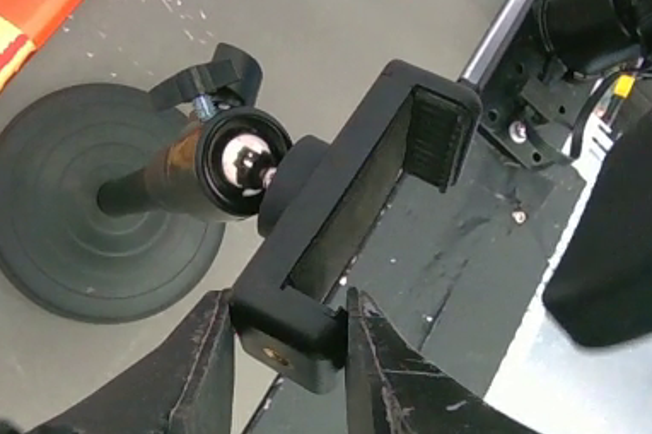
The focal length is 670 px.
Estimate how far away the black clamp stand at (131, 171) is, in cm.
31.8
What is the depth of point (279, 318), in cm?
13.0
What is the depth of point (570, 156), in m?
0.426
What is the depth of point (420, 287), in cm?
38.1
